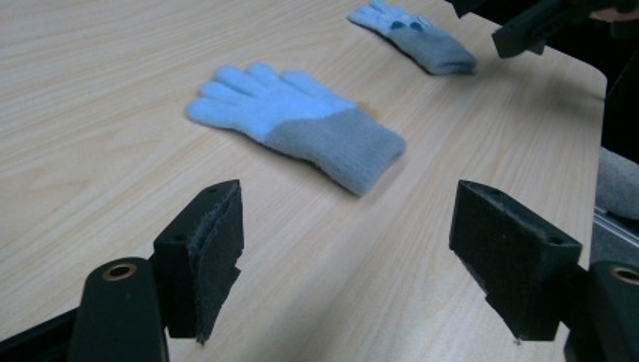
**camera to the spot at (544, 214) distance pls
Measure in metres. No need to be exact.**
It's about 0.20 metres away.

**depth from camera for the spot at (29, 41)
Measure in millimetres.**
About 220 millimetres.

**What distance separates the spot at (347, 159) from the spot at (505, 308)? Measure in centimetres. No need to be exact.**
roughly 11 centimetres

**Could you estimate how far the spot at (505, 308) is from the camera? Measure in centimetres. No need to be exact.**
About 8 centimetres from the camera.

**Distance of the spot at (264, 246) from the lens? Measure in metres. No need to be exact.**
Its depth is about 0.16 metres.

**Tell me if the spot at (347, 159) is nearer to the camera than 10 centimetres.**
No

